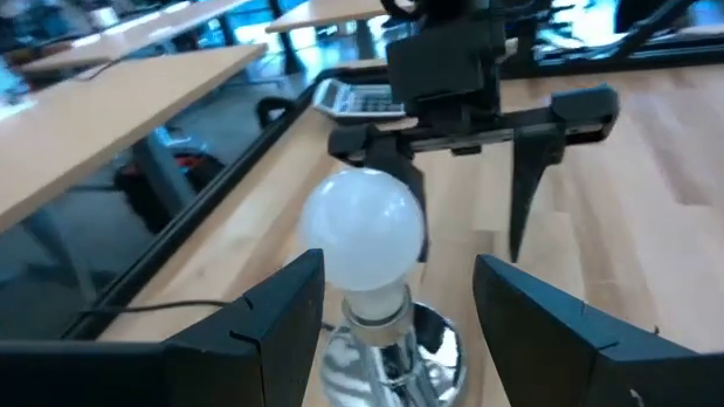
Query: camera to the point at 302,280 distance pls
Result: 8.4 cm
Query: Does the point at 546,278 appear closer to the camera than the lightbulb at 366,235 in this picture? (yes/no)
Result: No
Query: Check whether the distance from the camera to the point at 442,354 is below 10 cm. (yes/no)
Result: No
Query: What is the distance between the lightbulb at 366,235 and the point at 546,278, measured point to point?
Result: 21.5 cm
Query: Camera distance of the point at 305,295?
Result: 8.2 cm
Query: From the camera, how far is the point at 82,213?
Result: 221.5 cm
Query: What depth does the camera see the point at 352,192 at?
Result: 14.9 cm
Query: Depth to the point at 257,54, please.
Result: 115.1 cm
